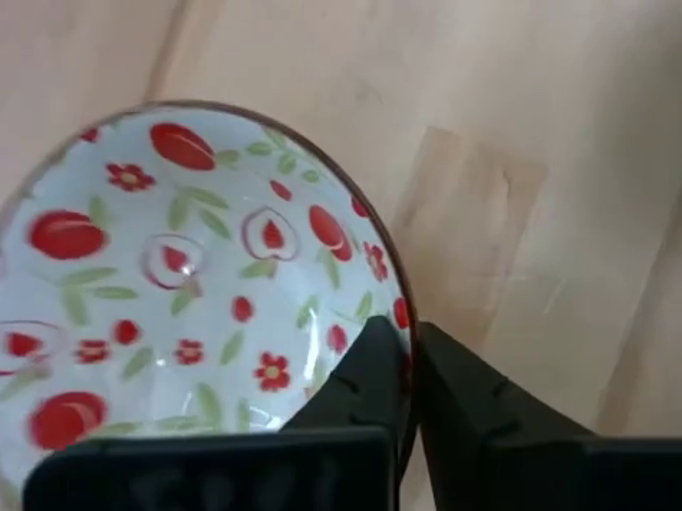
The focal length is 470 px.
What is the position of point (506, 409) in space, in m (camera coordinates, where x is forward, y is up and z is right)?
(0.064, -0.022, 0.023)

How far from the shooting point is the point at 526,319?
0.598 ft

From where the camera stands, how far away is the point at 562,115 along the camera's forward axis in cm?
18.7

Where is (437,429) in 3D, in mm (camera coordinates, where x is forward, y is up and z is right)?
(80, -31, 17)

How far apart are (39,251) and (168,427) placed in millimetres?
65

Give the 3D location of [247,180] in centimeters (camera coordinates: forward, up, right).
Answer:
(13.8, 2.2, -2.7)

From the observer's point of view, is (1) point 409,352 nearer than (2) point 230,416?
Yes

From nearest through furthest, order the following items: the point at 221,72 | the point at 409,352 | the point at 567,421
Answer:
the point at 567,421, the point at 409,352, the point at 221,72

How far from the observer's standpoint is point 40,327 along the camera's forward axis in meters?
0.143

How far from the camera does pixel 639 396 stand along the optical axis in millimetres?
175

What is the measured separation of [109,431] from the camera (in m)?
0.145

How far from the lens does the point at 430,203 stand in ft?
0.615

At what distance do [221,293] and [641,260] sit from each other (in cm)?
16.1

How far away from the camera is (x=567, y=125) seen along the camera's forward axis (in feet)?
0.612

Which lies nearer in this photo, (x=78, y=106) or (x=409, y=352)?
(x=409, y=352)

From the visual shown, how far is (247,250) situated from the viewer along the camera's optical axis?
0.150 m

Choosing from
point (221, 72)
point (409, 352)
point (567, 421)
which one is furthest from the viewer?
point (221, 72)

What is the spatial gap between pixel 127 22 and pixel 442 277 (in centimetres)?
16.8

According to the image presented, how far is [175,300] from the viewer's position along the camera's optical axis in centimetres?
15.4

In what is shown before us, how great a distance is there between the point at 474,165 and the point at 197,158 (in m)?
0.109

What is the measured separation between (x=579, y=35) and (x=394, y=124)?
8.5 cm

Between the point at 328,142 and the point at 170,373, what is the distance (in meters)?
0.105

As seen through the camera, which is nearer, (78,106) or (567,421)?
(567,421)
